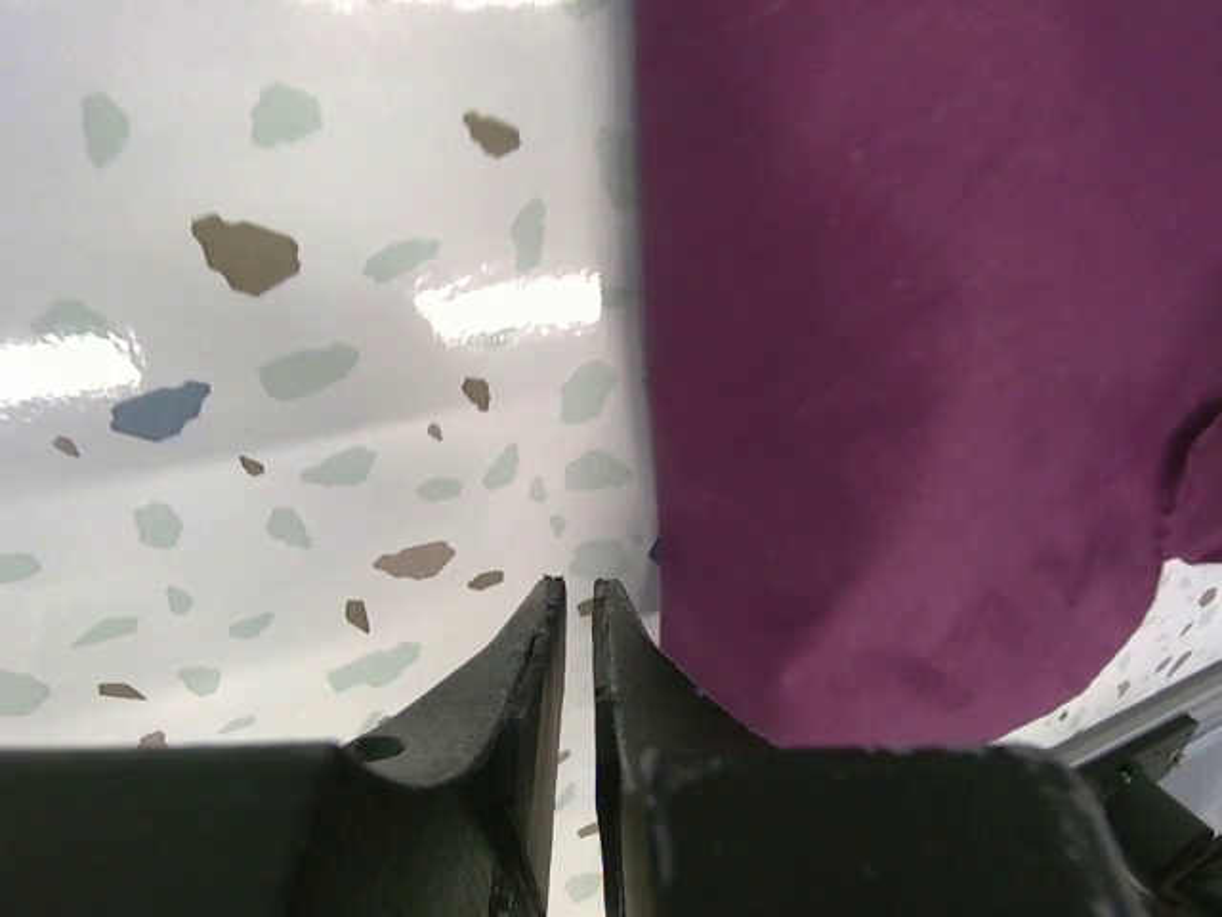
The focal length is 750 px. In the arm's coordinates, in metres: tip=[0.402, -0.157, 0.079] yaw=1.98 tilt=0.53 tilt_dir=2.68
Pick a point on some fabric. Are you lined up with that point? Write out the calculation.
Fabric: at (936, 214)
Going straight down, the gripper lands at: (495, 456)
Gap right in the image: about 0.077 m
Gap up in the image: about 0.066 m
Image right, in the arm's axes = (cos(yaw), sin(yaw)) = (cos(1.98), sin(1.98)) = (-0.398, 0.917)
Image up, in the arm's axes = (-sin(yaw), cos(yaw)) = (-0.917, -0.398)
Move = gap right * image right + gap up * image up = 0.077 * (-0.398, 0.917) + 0.066 * (-0.917, -0.398) = (-0.091, 0.044) m
Target = tip + move = (0.402, -0.157) + (-0.091, 0.044) = (0.311, -0.113) m
Distance to move = sqrt((-0.091)^2 + 0.044^2) = 0.101 m
Lined up (within 0.02 m)? 0.101 >= 0.02, so no
